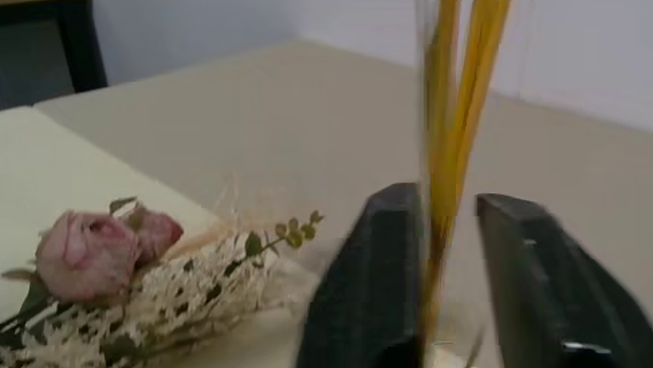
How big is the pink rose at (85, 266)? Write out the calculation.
Actual size ≈ 4.1 cm
Endpoints: (83, 301), (90, 214)
Size in the image = √((90 - 83)² + (301 - 214)²) = 87 px
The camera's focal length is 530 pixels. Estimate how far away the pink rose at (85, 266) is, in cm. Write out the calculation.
Distance from the camera = focal length × actual size / size in the image = 530 × 4.1 / 87 = 25.0 cm
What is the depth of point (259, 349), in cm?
29.7
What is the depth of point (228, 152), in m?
0.513
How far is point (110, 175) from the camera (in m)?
0.462
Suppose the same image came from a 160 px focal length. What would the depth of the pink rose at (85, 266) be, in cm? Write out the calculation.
Distance from the camera = focal length × actual size / size in the image = 160 × 4.1 / 87 = 7.5 cm
